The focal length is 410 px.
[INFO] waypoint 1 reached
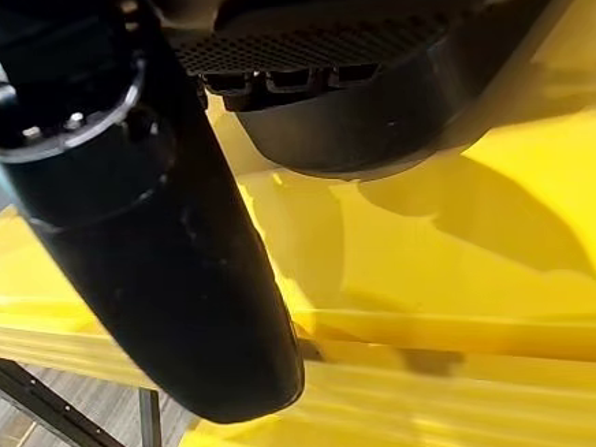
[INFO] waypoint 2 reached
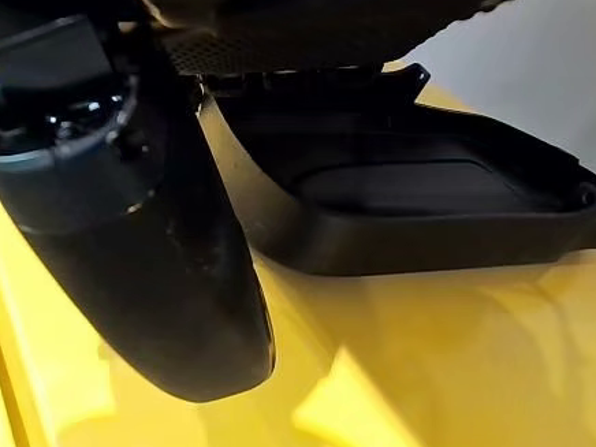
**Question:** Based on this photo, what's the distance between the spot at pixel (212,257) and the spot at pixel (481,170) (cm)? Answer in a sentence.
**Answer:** The distance is about 29.0 centimeters.

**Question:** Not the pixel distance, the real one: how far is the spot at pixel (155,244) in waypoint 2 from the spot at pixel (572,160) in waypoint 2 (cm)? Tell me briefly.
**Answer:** Somewhere around 34.0 centimeters.

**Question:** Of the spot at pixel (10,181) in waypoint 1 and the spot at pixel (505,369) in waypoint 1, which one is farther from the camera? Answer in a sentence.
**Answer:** That's the spot at pixel (505,369) in waypoint 1.

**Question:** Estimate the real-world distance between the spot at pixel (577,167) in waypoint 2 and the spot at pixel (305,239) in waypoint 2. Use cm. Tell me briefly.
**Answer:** Looks like 24.6 centimeters.

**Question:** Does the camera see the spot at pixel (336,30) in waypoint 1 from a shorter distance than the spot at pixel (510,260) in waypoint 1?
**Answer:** yes

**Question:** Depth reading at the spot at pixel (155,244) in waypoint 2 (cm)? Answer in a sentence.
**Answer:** Its depth is about 5.9 centimeters.

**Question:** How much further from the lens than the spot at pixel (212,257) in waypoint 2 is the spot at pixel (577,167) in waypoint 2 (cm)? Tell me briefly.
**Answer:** Roughly 25.0 centimeters farther from the camera.

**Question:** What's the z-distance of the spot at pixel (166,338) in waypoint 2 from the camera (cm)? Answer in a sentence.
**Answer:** I'd say 7.1 centimeters.

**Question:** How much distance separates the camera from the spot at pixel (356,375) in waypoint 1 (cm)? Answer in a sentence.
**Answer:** The spot at pixel (356,375) in waypoint 1 sits about 13.1 centimeters away.

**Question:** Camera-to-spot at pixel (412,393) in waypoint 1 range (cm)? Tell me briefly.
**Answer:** Around 12.9 centimeters.

